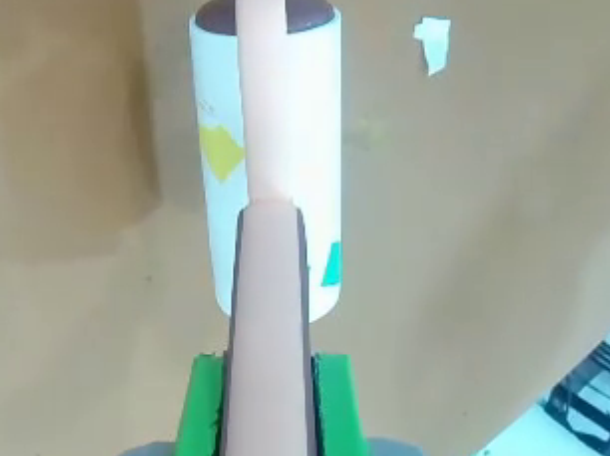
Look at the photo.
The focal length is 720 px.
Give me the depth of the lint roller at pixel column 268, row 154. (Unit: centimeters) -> 17.0 centimeters
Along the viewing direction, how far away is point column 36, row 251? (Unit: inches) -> 9.5 inches
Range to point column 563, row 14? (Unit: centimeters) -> 42.6 centimeters
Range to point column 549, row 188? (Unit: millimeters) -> 507 millimeters
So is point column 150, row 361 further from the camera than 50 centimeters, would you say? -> no
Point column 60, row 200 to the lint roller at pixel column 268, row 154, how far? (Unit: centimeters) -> 10.4 centimeters
